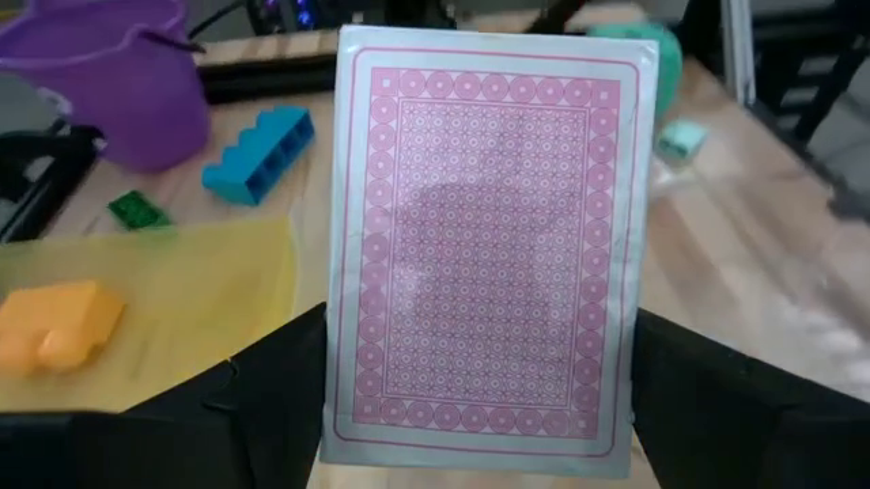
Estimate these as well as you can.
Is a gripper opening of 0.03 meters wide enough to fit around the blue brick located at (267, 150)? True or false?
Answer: False.
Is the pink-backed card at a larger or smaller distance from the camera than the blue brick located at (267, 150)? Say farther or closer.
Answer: Closer.
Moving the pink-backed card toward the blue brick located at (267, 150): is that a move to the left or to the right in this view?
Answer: Left.
